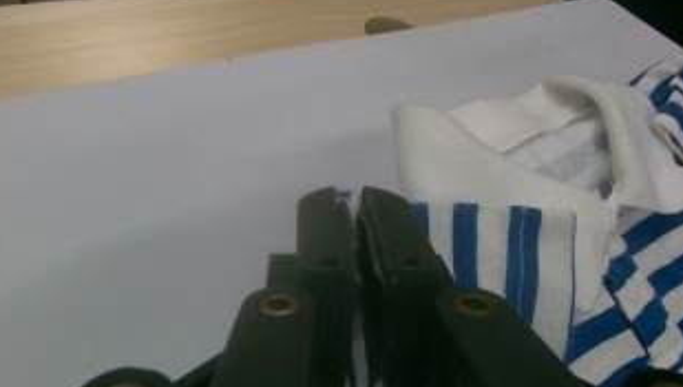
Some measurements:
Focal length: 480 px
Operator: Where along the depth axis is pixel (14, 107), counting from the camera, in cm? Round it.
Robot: Roughly 19cm.
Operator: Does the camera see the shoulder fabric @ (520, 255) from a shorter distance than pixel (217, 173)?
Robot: Yes
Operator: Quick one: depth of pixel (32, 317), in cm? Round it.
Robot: It's roughly 14cm from the lens.
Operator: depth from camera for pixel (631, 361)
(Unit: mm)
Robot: 162mm.
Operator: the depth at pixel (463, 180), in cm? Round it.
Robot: It's about 15cm away.
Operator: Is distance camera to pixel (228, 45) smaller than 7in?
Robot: No
